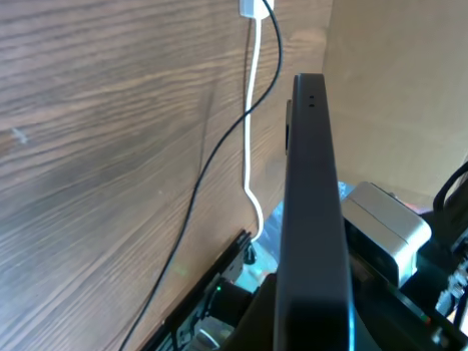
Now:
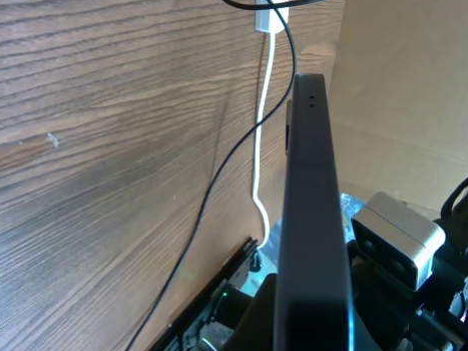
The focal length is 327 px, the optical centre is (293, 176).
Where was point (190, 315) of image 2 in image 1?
[184, 311]
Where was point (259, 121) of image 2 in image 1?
[247, 111]
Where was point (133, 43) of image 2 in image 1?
[105, 30]
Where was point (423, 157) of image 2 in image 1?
[417, 144]
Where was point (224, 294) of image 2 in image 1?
[218, 288]
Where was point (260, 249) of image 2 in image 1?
[254, 241]
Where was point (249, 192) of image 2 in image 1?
[240, 184]
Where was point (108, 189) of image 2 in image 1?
[87, 186]
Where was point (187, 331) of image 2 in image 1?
[181, 327]
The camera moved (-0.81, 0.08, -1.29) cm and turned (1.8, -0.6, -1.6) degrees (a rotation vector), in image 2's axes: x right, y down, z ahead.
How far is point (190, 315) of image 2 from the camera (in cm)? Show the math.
Same point in image 1: (184, 311)
Lens distortion: small
With the camera's turn undone = (184, 311) rotated by (-1.8, 0.6, 1.6) degrees = (182, 320)
Disparity in x = 182 − 190 = -8 px, too small to triangulate
Depth ≈ 51.5 cm
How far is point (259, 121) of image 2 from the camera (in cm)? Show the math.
Same point in image 1: (247, 111)
Lens distortion: small
With the camera's turn undone = (247, 111) rotated by (-1.8, 0.6, 1.6) degrees = (252, 120)
Disparity in x = 252 − 259 = -7 px, too small to triangulate
Depth ≈ 55.1 cm
